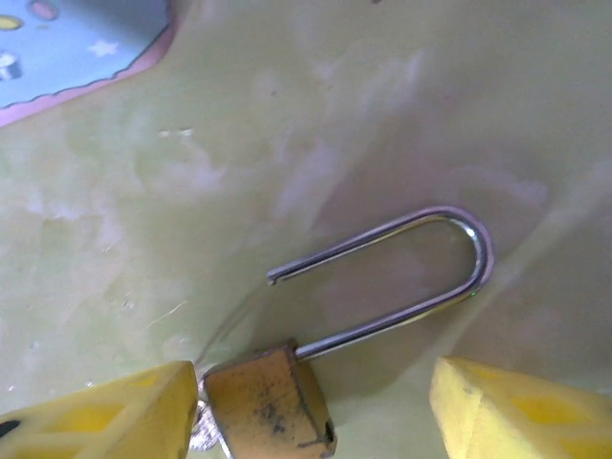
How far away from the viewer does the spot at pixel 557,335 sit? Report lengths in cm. 8.6 cm
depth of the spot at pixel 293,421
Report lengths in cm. 9.1 cm
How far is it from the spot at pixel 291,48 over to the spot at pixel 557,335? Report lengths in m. 0.095 m
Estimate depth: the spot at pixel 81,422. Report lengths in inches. 2.8 in
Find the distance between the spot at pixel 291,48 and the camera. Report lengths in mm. 95 mm
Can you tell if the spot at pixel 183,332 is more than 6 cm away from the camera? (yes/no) yes
